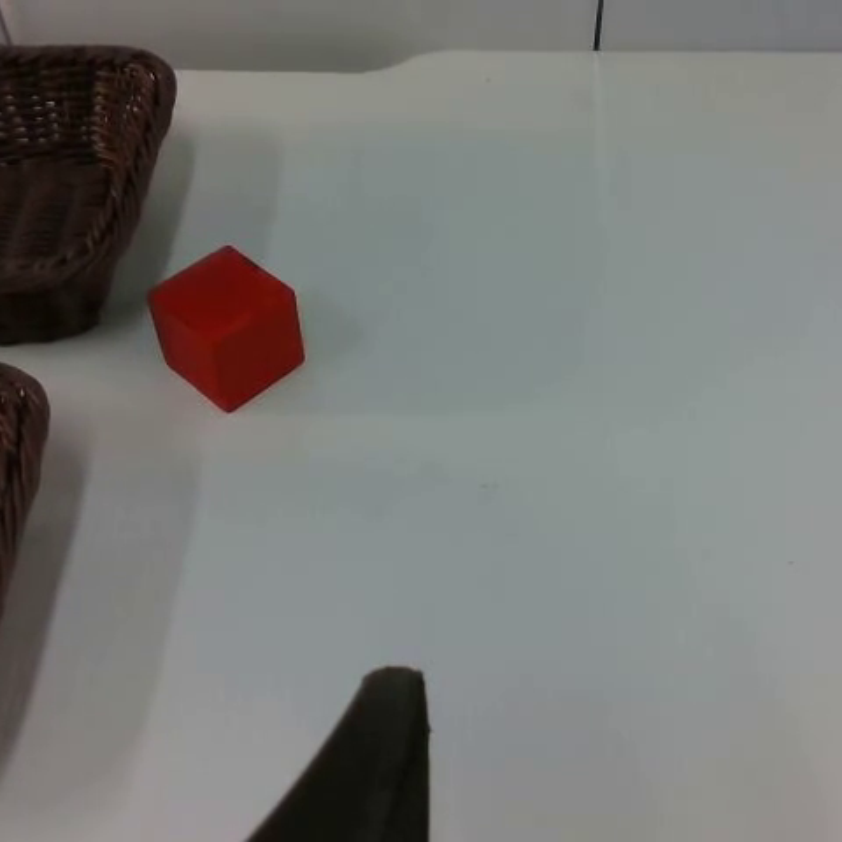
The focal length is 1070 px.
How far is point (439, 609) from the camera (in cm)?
44.5
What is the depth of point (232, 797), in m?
0.393
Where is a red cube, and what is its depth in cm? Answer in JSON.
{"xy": [225, 316], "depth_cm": 49.0}
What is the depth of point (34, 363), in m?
0.536
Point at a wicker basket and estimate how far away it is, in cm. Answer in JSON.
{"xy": [39, 139], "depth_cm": 61.3}
